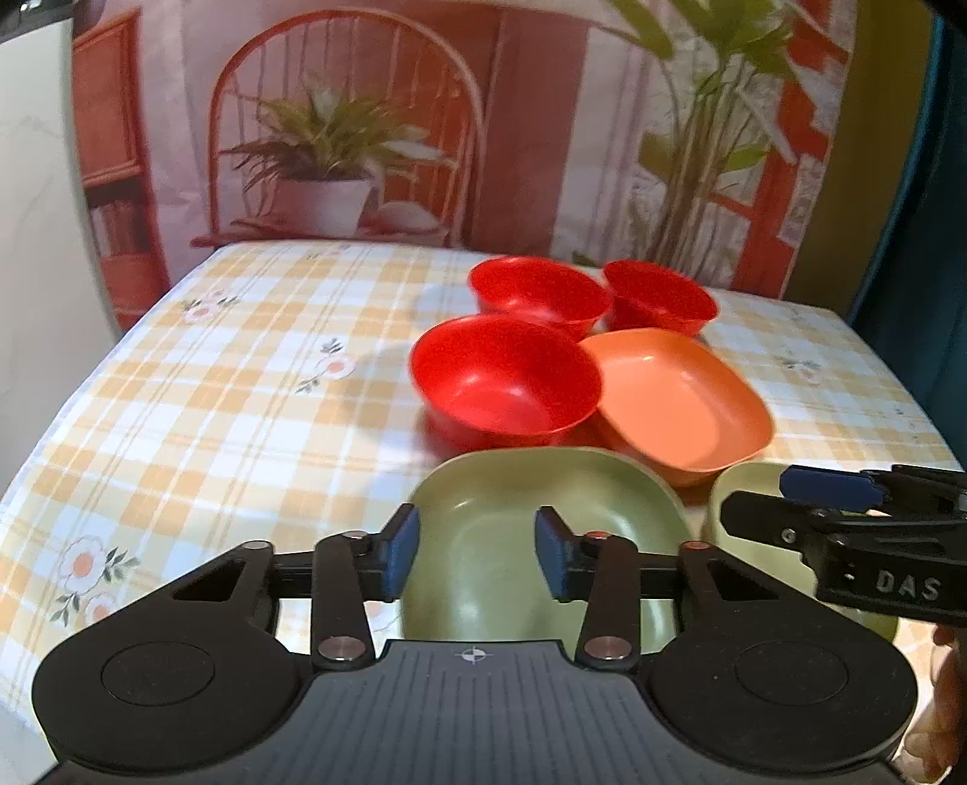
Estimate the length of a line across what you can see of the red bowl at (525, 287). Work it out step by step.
Physical span ≈ 11.8 cm
Edge pixels: (470, 273), (607, 312)
Apparent span = √((607 - 470)² + (312 - 273)²) = 142 px
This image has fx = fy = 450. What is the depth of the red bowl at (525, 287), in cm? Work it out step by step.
Distance = focal length · physical span / apparent span = 450 · 11.8 / 142 = 37.4 cm
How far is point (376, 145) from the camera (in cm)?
52.7
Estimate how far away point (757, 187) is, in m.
0.51
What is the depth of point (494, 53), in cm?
43.6
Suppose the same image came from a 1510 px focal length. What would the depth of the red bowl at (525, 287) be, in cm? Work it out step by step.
Distance = focal length · physical span / apparent span = 1510 · 11.8 / 142 = 125.5 cm
